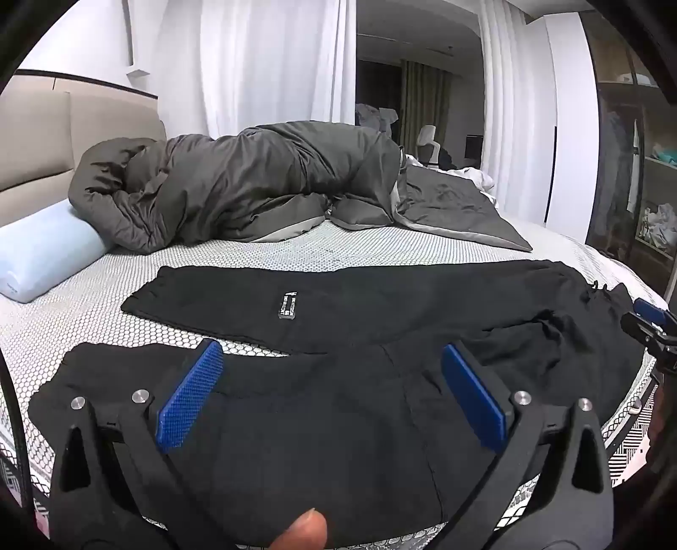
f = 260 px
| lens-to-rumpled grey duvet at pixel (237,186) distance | 0.652 m |
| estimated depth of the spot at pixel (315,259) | 0.615 m |
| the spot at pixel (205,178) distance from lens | 0.615 m |
